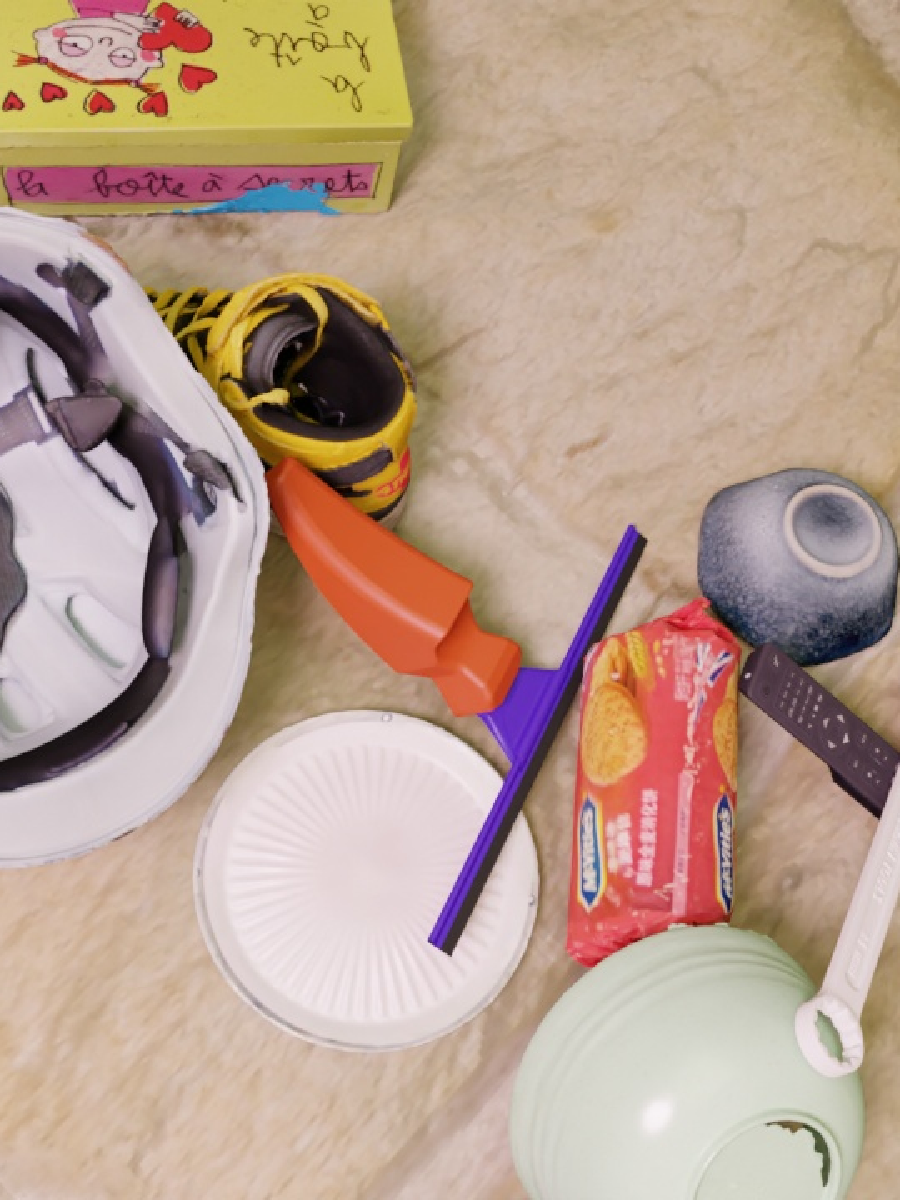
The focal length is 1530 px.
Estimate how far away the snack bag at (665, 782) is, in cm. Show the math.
Endpoints: (662, 616), (651, 936)
Real size ≈ 14.6 cm
Apparent size = sqrt((662 - 651)^2 + (936 - 616)^2) = 320 px
Depth = focal length * real size / apparent size = 1530 * 14.6 / 320 = 69.8 cm
